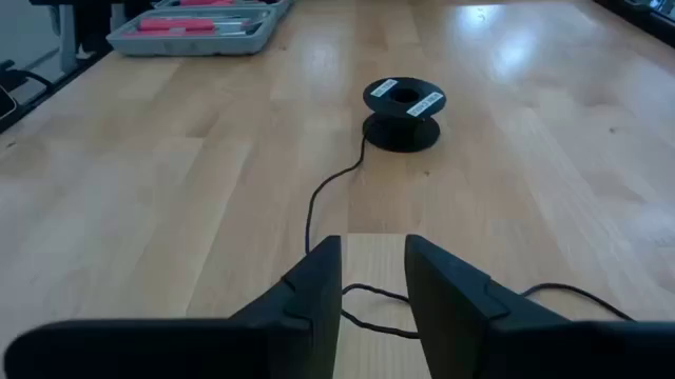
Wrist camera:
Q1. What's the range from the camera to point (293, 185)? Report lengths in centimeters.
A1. 26.1 cm

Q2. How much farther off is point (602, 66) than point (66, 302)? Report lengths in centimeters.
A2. 19.6 cm

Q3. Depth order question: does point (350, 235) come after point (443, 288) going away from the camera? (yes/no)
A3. Yes

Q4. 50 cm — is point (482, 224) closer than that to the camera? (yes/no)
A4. Yes

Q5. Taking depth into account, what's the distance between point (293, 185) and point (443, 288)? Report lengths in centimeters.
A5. 19.7 cm

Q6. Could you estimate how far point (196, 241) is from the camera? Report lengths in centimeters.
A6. 22.4 cm

